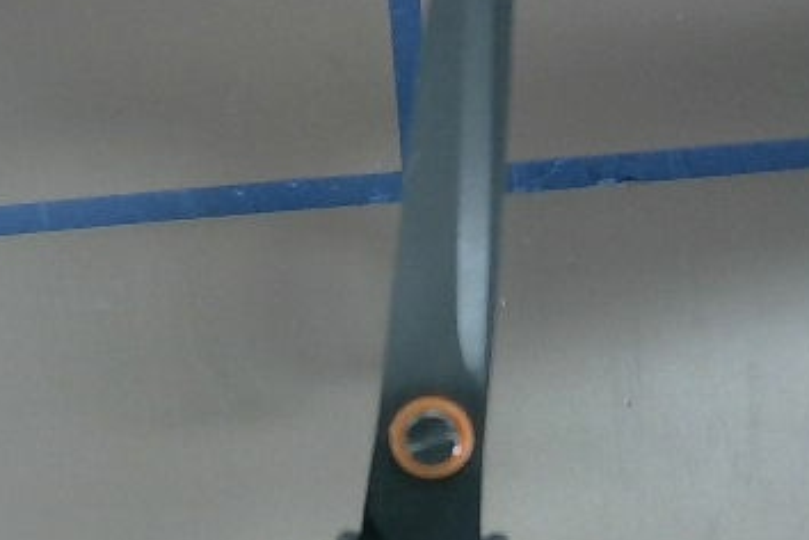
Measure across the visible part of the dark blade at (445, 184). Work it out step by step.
Actual size ≈ 1.3 cm
Edges: (406, 182), (501, 189)
Size in pixels = √((501 - 406)² + (189 - 182)²) = 95 px
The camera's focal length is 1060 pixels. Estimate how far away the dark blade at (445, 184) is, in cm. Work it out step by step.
Depth = focal length × actual size / size in pixels = 1060 × 1.3 / 95 = 14.5 cm
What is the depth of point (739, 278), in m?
0.347
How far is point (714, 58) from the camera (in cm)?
33.5
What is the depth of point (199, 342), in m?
0.354
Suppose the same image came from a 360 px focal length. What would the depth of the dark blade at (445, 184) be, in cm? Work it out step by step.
Depth = focal length × actual size / size in pixels = 360 × 1.3 / 95 = 4.9 cm
